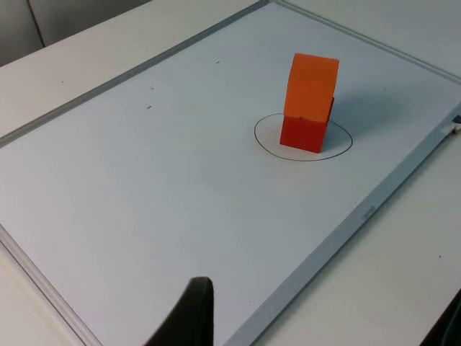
In cm, what is the displacement from the camera's optical center to the circle? Use the axes x forward, y left, z up.
55.0, -13.2, 5.0
